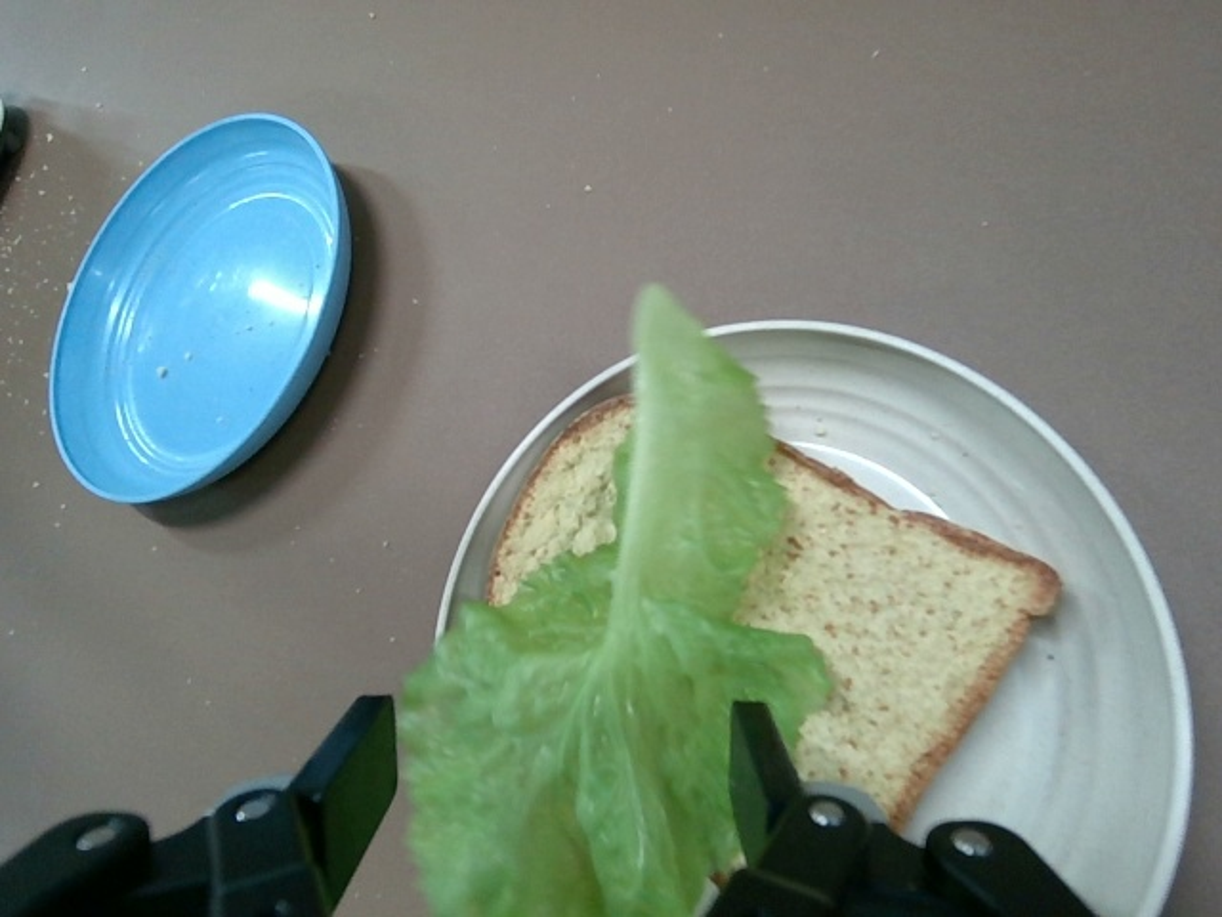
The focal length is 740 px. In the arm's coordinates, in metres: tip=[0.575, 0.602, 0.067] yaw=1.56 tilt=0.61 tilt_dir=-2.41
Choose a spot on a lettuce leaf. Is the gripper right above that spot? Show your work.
Lettuce leaf: at (566, 717)
Spot straight below the gripper: (586, 729)
Error right in the image ≈ -0.006 m
Error up in the image ≈ 0.003 m
Image right, in the arm's axes = (cos(yaw), sin(yaw)) = (cos(1.56), sin(1.56)) = (0.011, 1.000)
Image up, in the arm's axes = (-sin(yaw), cos(yaw)) = (-1.000, 0.011)
Move = error right · image right + error up · image up = -0.006 · (0.011, 1.000) + 0.003 · (-1.000, 0.011) = (-0.003, -0.006) m
Goal = tip + move = (0.575, 0.602) + (-0.003, -0.006) = (0.572, 0.596) m
Length of the move = √((-0.003)² + (-0.006)²) = 0.007 m
Lined up (within 0.02 m)? 0.007 < 0.02, so yes
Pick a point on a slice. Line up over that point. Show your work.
Slice: at (919, 610)
Spot straight below the gripper: (586, 729)
Error right in the image ≈ 0.074 m
Error up in the image ≈ 0.028 m
Image right, in the arm's axes = (cos(yaw), sin(yaw)) = (cos(1.56), sin(1.56)) = (0.011, 1.000)
Image up, in the arm's axes = (-sin(yaw), cos(yaw)) = (-1.000, 0.011)
Move = error right · image right + error up · image up = 0.074 · (0.011, 1.000) + 0.028 · (-1.000, 0.011) = (-0.027, 0.074) m
Goal = tip + move = (0.575, 0.602) + (-0.027, 0.074) = (0.548, 0.676) m
Length of the move = √((-0.027)² + 0.074²) = 0.079 m
Lined up to begin with (within 0.02 m)? 0.079 ≥ 0.02, so no
